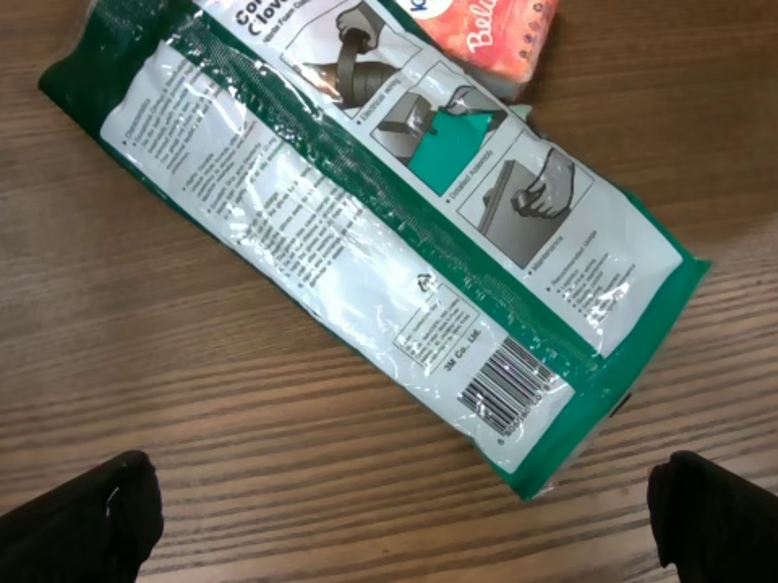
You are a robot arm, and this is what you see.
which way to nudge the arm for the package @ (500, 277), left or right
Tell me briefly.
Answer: For the package @ (500, 277), it's right.
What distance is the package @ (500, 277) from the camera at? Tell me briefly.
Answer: It's roughly 225 mm from the lens.
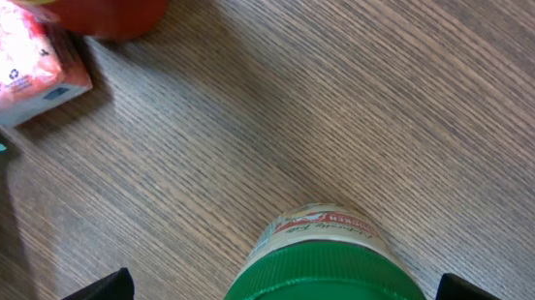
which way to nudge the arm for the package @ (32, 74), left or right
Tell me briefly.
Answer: For the package @ (32, 74), it's left.
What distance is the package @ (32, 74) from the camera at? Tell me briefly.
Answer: It's roughly 134 mm from the lens.
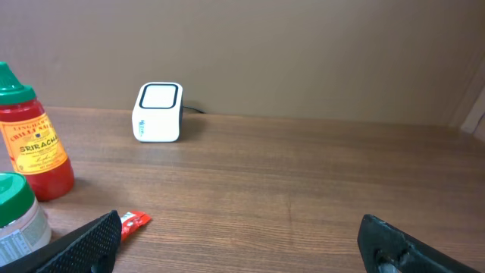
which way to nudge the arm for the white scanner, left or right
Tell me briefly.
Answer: For the white scanner, it's left.
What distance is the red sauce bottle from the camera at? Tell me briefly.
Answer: It's roughly 310 mm from the lens.
